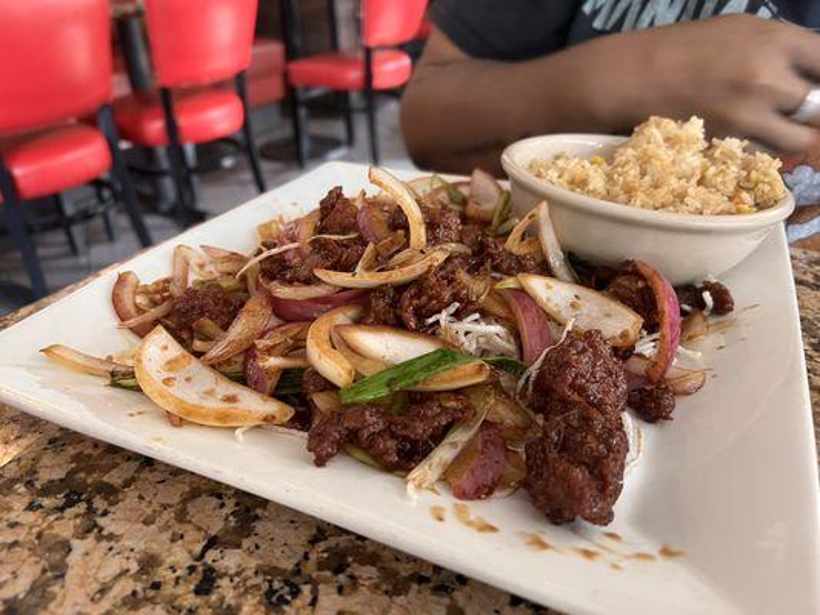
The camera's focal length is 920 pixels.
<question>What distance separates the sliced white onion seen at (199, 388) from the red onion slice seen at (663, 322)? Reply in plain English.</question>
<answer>The vector from the sliced white onion seen at (199, 388) to the red onion slice seen at (663, 322) has a length of 17.1cm.</answer>
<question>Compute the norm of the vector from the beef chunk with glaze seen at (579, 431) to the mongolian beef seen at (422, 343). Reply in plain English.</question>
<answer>Taking depth into account, the beef chunk with glaze seen at (579, 431) and the mongolian beef seen at (422, 343) are 6.6cm apart.</answer>
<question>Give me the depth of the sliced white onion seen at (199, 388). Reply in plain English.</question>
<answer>Seen from the camera, the sliced white onion seen at (199, 388) lies at a depth of 32.1cm.</answer>
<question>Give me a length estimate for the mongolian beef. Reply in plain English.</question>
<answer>The estimate for the length of the mongolian beef is 24.0cm.</answer>
